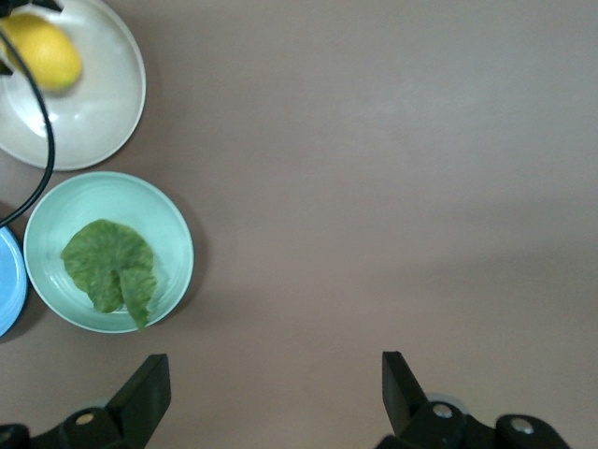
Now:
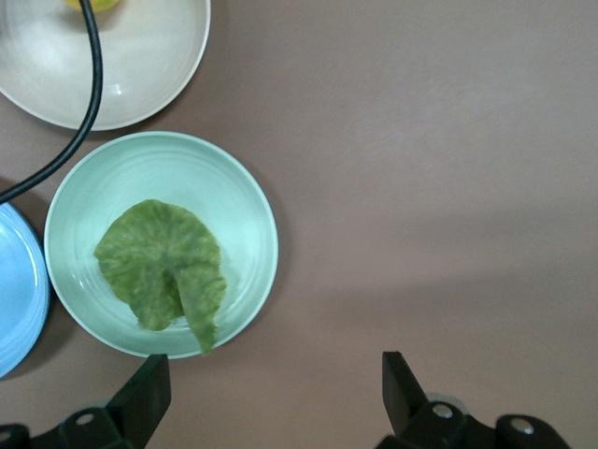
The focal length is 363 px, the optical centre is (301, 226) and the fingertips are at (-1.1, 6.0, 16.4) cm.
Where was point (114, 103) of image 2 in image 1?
[76, 150]
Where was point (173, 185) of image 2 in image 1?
[120, 208]
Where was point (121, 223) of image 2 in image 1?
[81, 235]
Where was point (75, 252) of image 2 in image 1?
[46, 254]
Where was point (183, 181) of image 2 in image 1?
[127, 206]
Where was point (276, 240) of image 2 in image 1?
[192, 252]
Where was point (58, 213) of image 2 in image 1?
[34, 227]
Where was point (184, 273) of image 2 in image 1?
[126, 272]
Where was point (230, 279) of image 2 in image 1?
[161, 277]
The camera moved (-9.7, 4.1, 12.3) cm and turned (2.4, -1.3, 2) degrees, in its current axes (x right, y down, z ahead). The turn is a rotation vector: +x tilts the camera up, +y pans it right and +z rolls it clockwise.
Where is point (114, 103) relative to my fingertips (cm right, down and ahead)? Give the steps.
In image 1: (76, 150)
Lens distortion: small
With the camera's turn undone = (76, 150) rotated by (-2.4, 1.3, -2) degrees = (87, 174)
Shift in y = 174 - 103 = 71 px
Pixels from centre = 174 - 226 = -52 px
Depth = (focal length * move down - pixels from centre * move ahead) / shift = (363 * 4.1 - (-52) * 12.3) / 71 = (1488.3 - (-639.6)) / 71 = 2127.9 / 71 = 30.0 cm
Right of the camera = (x - centre x) * depth / focal length = (114 - 301) * 30.0 / 363 = -15.5 cm
Down from the camera = (y - centre y) * depth / focal length = (103 - 226) * 30.0 / 363 = -10.2 cm
Offset = (right, down, depth) - fingertips = (-15.5, -10.2, 30.0) - (-1.1, 6.0, 16.4) = (-14.4, -16.2, 13.6) cm
Would the fingertips close on that exact spot? no
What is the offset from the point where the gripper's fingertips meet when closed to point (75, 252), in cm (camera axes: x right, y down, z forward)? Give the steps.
In image 1: (46, 254)
Lens distortion: small, but the point shifts too little to triangulate reliably
Depth by eye: about 30.9 cm
Right of the camera: about -19.5 cm
Down from the camera: about 2.2 cm
Offset = (right, down, depth) - fingertips = (-19.5, 2.2, 30.9) - (-1.1, 6.0, 16.4) = (-18.4, -3.8, 14.5) cm
Would the fingertips close on that exact spot? no
